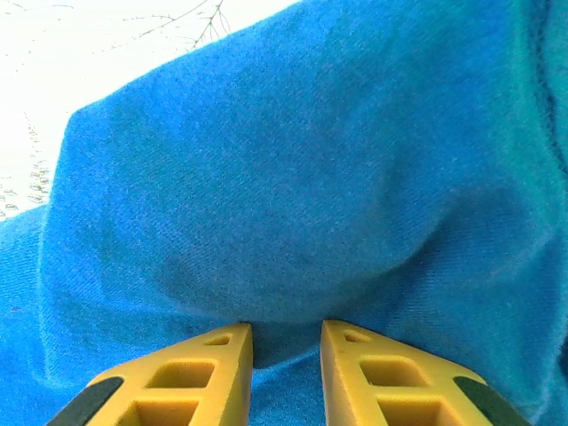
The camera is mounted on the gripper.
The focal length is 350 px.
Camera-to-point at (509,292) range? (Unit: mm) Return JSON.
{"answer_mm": 76}

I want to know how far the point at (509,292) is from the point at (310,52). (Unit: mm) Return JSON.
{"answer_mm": 67}

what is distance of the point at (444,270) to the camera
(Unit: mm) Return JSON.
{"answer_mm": 76}

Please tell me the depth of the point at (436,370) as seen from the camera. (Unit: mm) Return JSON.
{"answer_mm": 66}

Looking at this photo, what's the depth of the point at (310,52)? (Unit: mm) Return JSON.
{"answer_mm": 69}

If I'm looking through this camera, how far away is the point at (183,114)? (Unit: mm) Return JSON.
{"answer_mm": 76}

